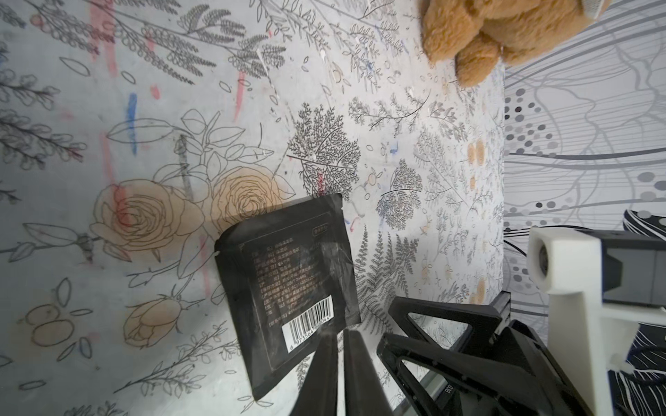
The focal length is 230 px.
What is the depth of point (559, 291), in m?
0.127
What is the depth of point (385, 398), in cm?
6.1
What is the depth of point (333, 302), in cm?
15.5
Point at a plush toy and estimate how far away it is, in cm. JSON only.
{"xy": [469, 32], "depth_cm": 21.7}
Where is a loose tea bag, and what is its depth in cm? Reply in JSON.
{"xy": [288, 274], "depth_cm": 12.9}
